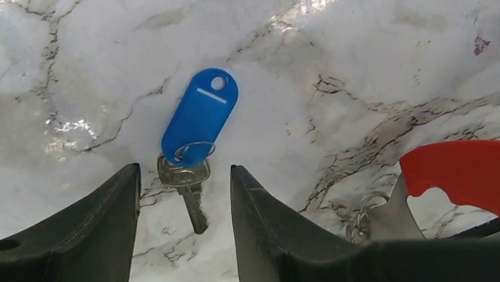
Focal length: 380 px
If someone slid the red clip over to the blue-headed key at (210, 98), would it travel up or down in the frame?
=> up
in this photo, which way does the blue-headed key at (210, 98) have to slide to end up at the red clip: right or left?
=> right
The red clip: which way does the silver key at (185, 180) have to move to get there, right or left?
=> right
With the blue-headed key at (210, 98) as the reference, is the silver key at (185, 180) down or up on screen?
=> down
